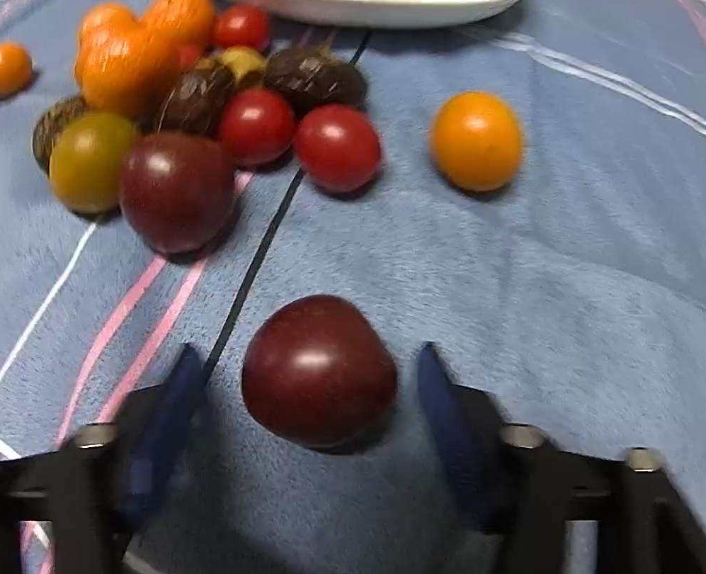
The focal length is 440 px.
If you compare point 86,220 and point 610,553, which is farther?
point 86,220

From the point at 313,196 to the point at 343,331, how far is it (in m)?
0.07

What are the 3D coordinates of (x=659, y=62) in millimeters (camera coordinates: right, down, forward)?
(243, -161, 240)

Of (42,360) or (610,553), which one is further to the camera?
(42,360)

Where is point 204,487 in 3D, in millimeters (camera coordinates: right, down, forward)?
(-40, 58, 110)

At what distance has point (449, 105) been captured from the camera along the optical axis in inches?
5.93

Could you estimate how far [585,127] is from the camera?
0.632ft

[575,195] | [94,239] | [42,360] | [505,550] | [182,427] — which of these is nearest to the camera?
[505,550]

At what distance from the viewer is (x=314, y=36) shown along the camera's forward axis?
213mm

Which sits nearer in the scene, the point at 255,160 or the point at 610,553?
the point at 610,553

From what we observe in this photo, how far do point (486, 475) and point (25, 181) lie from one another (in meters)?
0.21

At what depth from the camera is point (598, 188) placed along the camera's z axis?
172mm

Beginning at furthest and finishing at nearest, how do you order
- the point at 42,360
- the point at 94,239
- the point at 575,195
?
1. the point at 575,195
2. the point at 94,239
3. the point at 42,360

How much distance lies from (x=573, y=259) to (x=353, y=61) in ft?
0.47

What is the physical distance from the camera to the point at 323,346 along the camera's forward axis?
99 millimetres

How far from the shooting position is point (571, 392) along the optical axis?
129 mm

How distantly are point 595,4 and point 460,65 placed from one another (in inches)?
8.36

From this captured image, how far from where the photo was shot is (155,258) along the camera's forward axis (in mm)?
144

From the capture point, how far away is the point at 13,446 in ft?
0.34

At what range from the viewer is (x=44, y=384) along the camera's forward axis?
4.62 inches

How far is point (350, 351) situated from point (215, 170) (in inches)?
2.88

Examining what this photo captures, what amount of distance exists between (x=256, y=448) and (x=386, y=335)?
52 mm

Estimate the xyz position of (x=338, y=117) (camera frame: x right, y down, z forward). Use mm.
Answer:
(-5, -59, 145)
